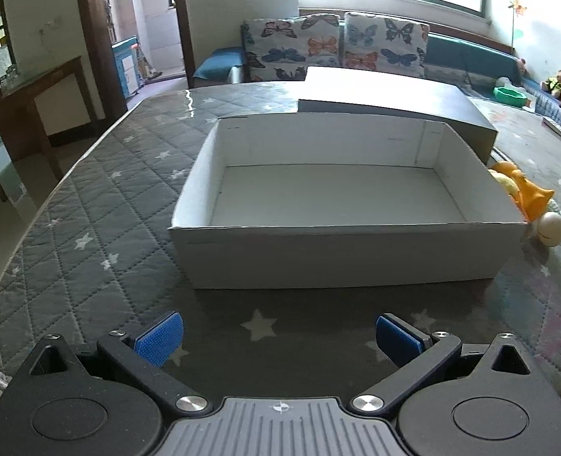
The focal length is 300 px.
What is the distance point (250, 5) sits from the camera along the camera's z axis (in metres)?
1.629

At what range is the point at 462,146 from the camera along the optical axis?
27.8 centimetres

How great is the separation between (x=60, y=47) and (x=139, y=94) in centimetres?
138.4

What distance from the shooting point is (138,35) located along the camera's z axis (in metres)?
3.135

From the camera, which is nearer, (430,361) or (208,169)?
(430,361)

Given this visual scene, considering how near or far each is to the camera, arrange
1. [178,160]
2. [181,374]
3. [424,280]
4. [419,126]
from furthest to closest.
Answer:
[178,160]
[419,126]
[424,280]
[181,374]

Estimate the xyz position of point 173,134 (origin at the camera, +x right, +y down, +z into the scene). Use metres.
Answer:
(-0.178, -0.157, 0.461)

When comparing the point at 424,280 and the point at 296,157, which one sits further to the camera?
the point at 296,157

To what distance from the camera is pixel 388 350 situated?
118mm

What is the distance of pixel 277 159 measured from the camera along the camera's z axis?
354 millimetres

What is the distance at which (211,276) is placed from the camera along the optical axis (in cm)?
22.0

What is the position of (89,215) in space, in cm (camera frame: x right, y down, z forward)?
(-23.7, -1.8, 31.9)

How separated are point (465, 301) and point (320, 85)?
13.13 inches

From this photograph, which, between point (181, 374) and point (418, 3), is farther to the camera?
point (418, 3)

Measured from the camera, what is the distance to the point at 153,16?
3136 millimetres

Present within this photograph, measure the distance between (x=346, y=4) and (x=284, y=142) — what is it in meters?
2.579

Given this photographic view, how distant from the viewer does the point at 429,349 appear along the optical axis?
0.266 feet

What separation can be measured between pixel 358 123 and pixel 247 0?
1.950 m

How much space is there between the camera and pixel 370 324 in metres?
0.205

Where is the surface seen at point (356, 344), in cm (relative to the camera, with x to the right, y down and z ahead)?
(5.3, 8.1, 19.5)

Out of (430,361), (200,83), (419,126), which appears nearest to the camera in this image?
(430,361)

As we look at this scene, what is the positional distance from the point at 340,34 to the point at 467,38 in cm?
130.5

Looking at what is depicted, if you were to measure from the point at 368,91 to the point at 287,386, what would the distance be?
382 mm
